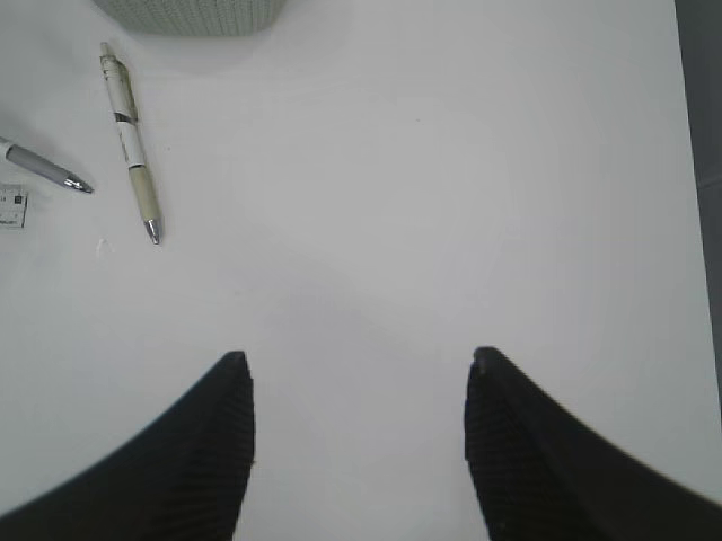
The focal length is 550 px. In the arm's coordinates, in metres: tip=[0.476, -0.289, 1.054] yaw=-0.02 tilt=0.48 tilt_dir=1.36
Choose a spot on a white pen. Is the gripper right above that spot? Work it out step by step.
White pen: pixel (114, 68)
Where the gripper would land: (313, 303)
Error right in the image ≈ -0.138 m
Error up in the image ≈ 0.167 m
Image right, in the arm's axes = (cos(yaw), sin(yaw)) = (cos(-0.02), sin(-0.02)) = (1.000, -0.020)
Image up, in the arm's axes = (-sin(yaw), cos(yaw)) = (0.020, 1.000)
Move = error right * image right + error up * image up = -0.138 * (1.000, -0.020) + 0.167 * (0.020, 1.000) = (-0.135, 0.170) m
Target = tip + move = (0.476, -0.289) + (-0.135, 0.170) = (0.341, -0.119) m
Length of the move = sqrt((-0.135)^2 + 0.170^2) = 0.217 m
Lined up (within 0.02 m)? 0.217 >= 0.02, so no
